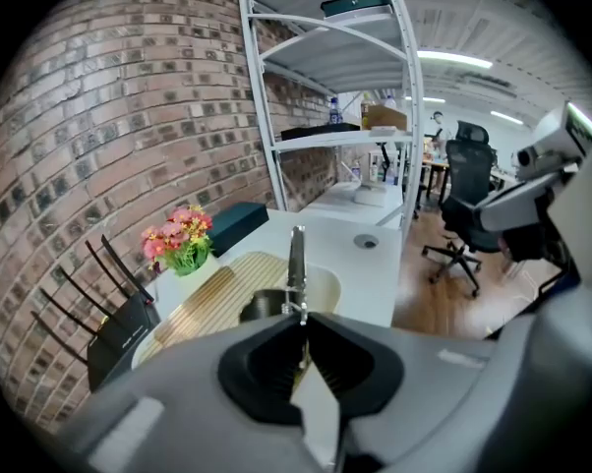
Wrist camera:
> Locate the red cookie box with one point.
I don't see any red cookie box in this image.
> what depth is the beige ribbed plastic tray located at 209,303 at
Use centimetres.
Relative to the camera, the beige ribbed plastic tray located at 209,303 sits at a depth of 13.7 centimeters.
> Which object, the spot at 417,300 or the spot at 220,254, has more distance to the camera?
Between the spot at 220,254 and the spot at 417,300, the one that lies farther from the camera is the spot at 417,300.
